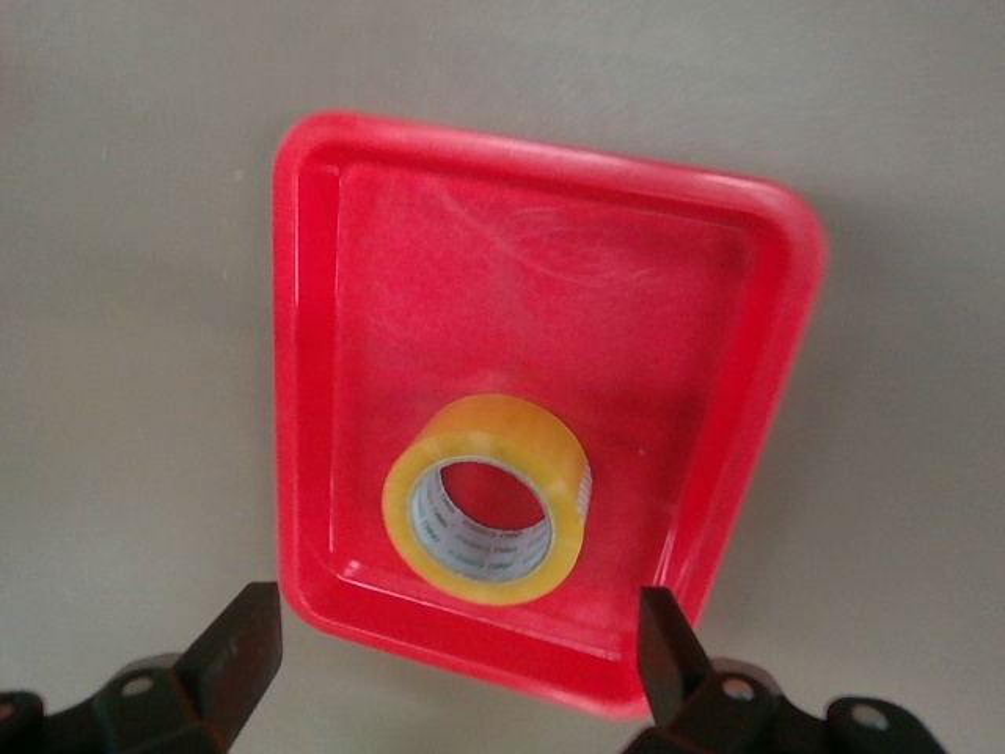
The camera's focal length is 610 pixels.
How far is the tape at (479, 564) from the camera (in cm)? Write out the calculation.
Actual size: about 12.0 cm
Edge pixels: (445, 590), (538, 405)
Size in pixels = sqrt((538 - 445)^2 + (590 - 405)^2) = 207 px
Depth = focal length * actual size / size in pixels = 610 * 12.0 / 207 = 35.4 cm
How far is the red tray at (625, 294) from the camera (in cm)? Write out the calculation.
Actual size: about 26.3 cm
Edge pixels: (277, 378), (754, 460)
Size in pixels = sqrt((754 - 277)^2 + (460 - 378)^2) = 484 px
Depth = focal length * actual size / size in pixels = 610 * 26.3 / 484 = 33.1 cm
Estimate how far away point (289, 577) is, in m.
0.404
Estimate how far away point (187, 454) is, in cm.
42.8
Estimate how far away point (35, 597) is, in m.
0.529
